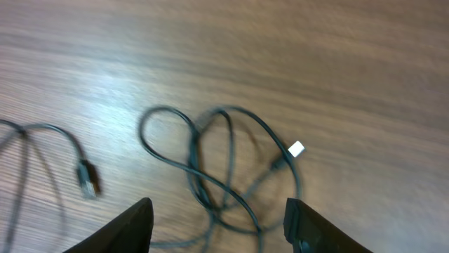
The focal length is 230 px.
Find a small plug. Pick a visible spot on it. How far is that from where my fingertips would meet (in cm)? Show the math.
Where the fingertips would meet: at (221, 209), depth ≈ 9.5 cm
Small plug: at (86, 172), depth ≈ 19.4 cm
Ahead = object depth − fingertip depth = 19.4 − 9.5 = 9.9 cm
Right of the fingertips ≈ -11.7 cm
Down from the fingertips ≈ 0.5 cm
Distance = √(ahead² + right² + down²) = √(9.9² + (-11.7)² + 0.5²) = 15.3 cm
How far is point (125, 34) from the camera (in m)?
0.224
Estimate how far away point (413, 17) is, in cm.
21.3
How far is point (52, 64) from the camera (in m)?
0.222
